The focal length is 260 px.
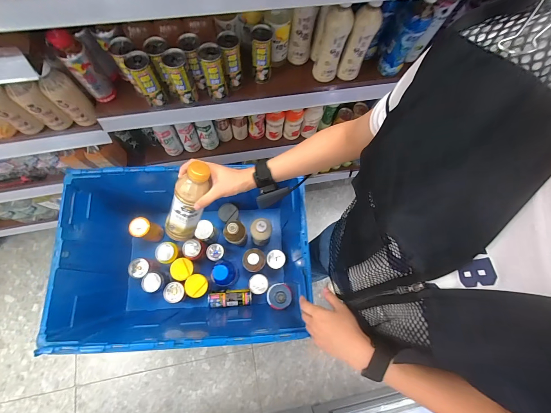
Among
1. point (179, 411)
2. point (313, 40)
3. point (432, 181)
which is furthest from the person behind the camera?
point (179, 411)

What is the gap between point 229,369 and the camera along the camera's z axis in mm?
1177

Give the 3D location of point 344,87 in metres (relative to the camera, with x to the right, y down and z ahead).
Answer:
(0.192, -0.334, 0.717)

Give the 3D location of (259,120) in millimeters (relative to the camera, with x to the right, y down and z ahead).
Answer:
(-56, -297, 884)

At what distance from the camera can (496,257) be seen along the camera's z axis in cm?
19.9

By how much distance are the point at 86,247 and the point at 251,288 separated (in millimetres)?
445

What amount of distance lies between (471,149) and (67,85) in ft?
2.611

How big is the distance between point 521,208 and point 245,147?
0.883 metres

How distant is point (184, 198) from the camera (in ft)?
1.587

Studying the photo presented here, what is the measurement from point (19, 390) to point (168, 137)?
50.16 inches

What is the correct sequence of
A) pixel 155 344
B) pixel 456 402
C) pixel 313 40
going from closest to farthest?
pixel 456 402 → pixel 155 344 → pixel 313 40

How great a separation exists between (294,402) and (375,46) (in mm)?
1409

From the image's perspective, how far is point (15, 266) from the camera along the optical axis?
3.984 ft

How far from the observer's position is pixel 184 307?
2.691 ft

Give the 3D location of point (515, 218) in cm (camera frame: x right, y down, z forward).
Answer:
(17.0, 0.8, 18.1)

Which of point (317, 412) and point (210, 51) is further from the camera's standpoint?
point (317, 412)

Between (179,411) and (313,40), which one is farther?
(179,411)

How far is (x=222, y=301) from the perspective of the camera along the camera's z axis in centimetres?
79.2

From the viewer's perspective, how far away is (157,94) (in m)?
0.635

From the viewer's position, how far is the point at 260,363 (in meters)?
1.208

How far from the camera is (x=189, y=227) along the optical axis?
0.545 metres

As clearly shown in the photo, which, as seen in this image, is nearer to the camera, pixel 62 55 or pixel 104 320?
pixel 62 55

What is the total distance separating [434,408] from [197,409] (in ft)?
3.789
